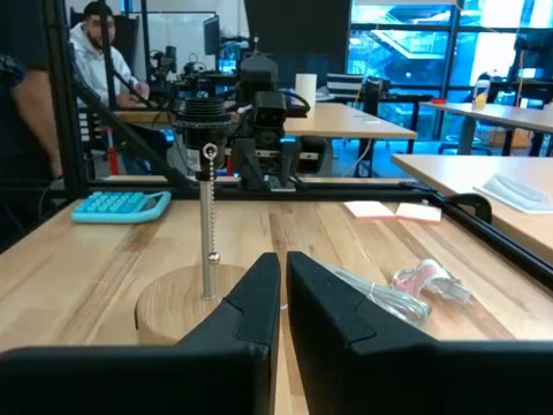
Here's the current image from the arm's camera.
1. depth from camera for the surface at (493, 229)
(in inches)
26.7
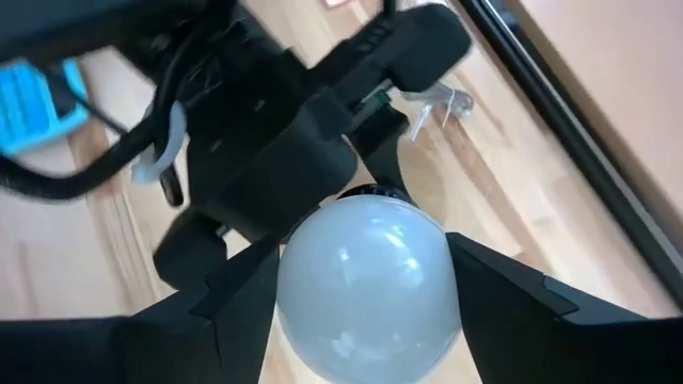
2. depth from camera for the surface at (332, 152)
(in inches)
4.3
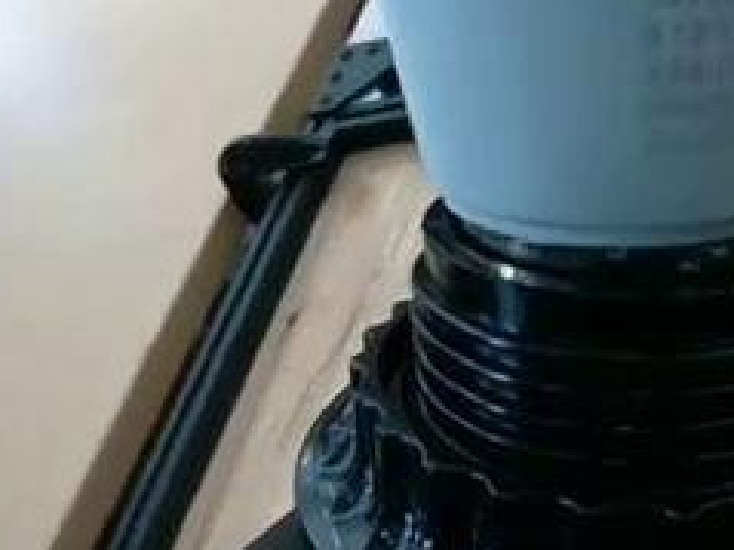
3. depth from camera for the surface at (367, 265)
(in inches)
21.4
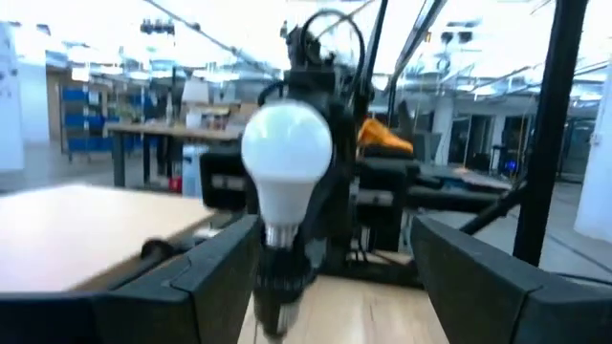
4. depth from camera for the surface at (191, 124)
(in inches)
98.9
